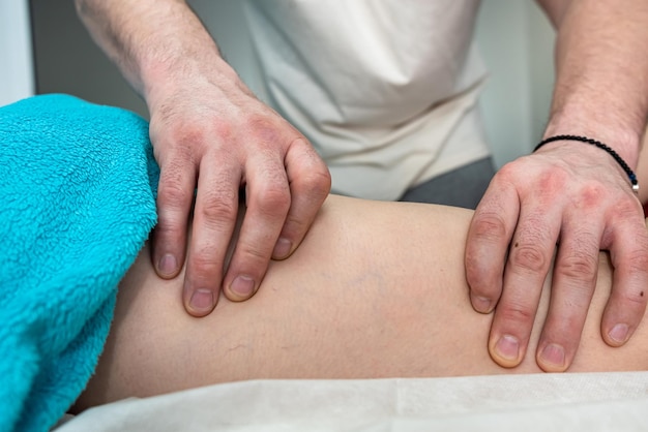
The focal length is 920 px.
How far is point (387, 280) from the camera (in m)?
0.509
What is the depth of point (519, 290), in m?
0.506
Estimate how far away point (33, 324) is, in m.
0.420
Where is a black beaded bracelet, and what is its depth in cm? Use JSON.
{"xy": [599, 146], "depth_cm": 60.4}
